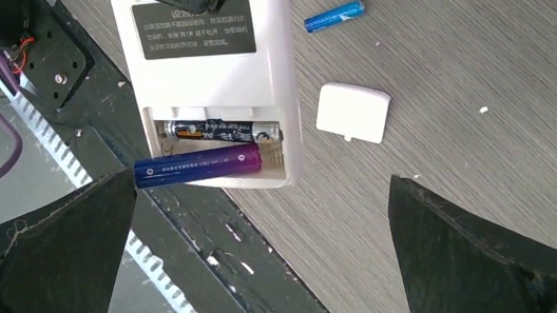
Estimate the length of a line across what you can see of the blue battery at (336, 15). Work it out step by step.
True span ≈ 4.2 cm
Edges: (305, 28), (363, 5)
Span in pixels = √((363 − 305)² + (28 − 5)²) = 62 px
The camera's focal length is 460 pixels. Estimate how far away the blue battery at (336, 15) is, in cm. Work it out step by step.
Distance from the camera = focal length × true span ÷ span in pixels = 460 × 4.2 ÷ 62 = 31.2 cm
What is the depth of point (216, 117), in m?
0.148
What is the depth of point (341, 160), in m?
0.336
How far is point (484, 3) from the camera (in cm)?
27.9
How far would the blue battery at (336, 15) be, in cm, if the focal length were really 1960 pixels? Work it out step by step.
Distance from the camera = focal length × true span ÷ span in pixels = 1960 × 4.2 ÷ 62 = 132.8 cm
